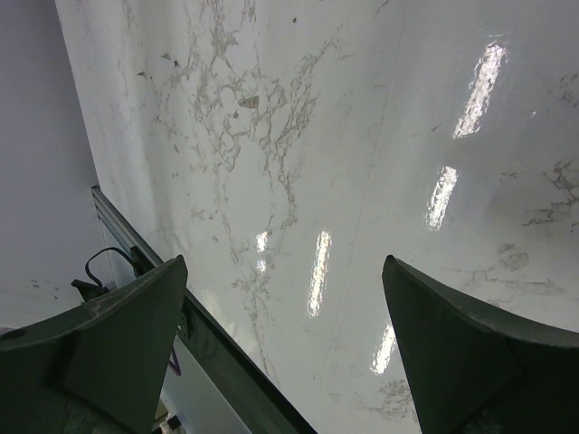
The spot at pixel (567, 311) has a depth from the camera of 0.148 m.
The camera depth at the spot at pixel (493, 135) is 0.147 m.
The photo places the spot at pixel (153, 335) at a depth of 0.114 m.
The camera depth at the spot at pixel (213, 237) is 0.381 m.
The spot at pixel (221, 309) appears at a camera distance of 0.435 m.
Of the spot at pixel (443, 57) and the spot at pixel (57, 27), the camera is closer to the spot at pixel (443, 57).
